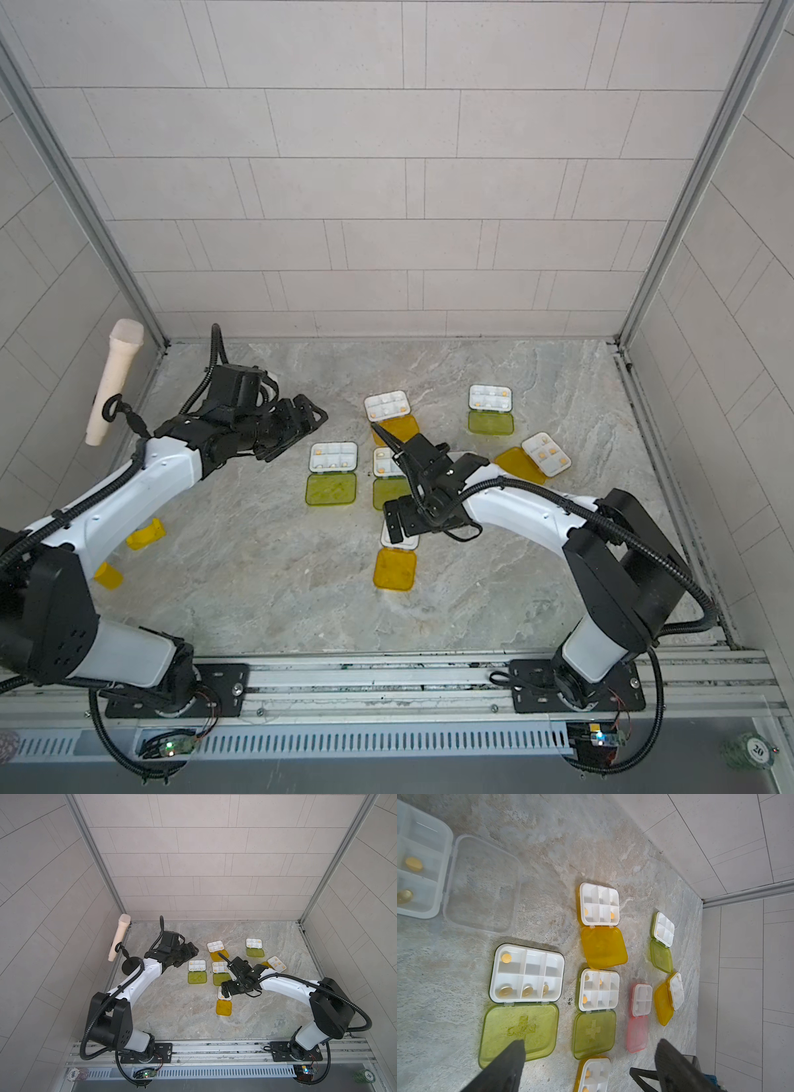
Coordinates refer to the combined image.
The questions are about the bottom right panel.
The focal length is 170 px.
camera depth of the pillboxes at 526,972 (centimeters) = 21.6
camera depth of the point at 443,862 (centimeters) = 17.0
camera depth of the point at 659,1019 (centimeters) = 44.2
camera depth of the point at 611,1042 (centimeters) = 31.7
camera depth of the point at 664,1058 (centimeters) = 8.2
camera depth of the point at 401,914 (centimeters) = 14.7
